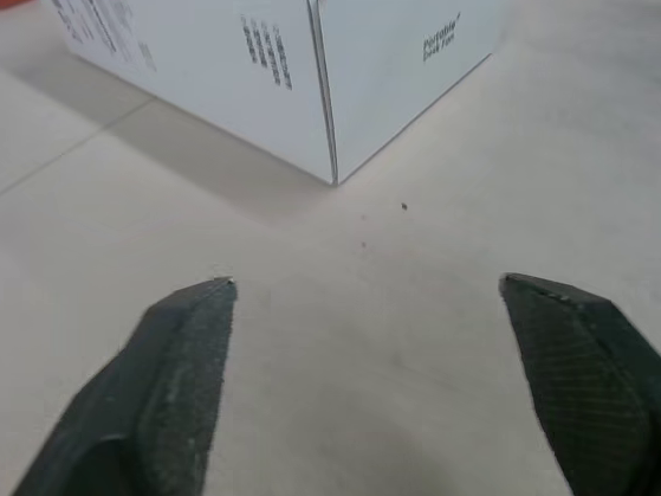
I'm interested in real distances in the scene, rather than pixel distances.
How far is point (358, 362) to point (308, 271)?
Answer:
1.7 inches
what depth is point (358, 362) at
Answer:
5.5 inches
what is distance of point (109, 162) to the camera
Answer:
9.2 inches
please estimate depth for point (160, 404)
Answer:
2.4 inches
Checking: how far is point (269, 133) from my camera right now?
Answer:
8.4 inches
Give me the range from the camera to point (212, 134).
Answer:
9.5 inches
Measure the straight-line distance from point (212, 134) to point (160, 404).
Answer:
7.9 inches
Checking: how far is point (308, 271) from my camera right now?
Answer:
6.7 inches
